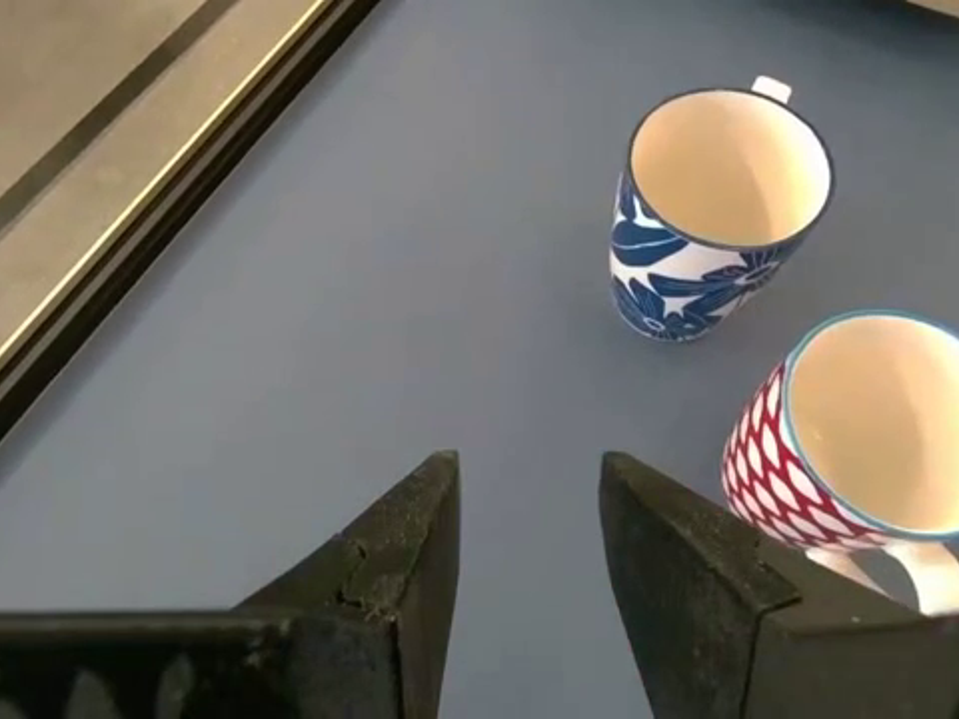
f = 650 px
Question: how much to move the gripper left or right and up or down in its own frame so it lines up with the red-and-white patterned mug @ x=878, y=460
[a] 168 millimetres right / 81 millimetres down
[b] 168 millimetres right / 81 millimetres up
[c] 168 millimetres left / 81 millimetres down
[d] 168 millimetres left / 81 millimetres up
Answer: [a] 168 millimetres right / 81 millimetres down

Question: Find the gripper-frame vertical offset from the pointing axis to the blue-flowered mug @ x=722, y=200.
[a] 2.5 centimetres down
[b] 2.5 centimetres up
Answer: [b] 2.5 centimetres up

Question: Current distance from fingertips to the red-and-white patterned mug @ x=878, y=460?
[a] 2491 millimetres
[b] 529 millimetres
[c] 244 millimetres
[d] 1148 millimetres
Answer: [c] 244 millimetres

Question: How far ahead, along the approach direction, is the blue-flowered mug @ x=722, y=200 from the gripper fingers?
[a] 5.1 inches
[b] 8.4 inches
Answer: [b] 8.4 inches

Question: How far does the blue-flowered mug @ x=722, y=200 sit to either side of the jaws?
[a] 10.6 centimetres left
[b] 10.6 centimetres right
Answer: [b] 10.6 centimetres right

